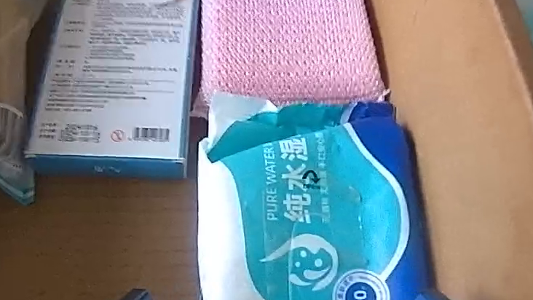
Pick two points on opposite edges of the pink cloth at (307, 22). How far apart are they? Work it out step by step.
Actual size ≈ 8.3 cm
Edges: (200, 33), (368, 16)
Size in pixels = √((368 - 200)² + (33 - 16)²) = 169 px
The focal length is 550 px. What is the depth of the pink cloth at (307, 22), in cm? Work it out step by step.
Depth = focal length × actual size / size in pixels = 550 × 8.3 / 169 = 27.0 cm
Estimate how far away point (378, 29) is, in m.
0.264
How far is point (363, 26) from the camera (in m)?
0.259
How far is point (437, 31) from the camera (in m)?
0.206
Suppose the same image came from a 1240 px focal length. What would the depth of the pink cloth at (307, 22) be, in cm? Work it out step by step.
Depth = focal length × actual size / size in pixels = 1240 × 8.3 / 169 = 60.9 cm
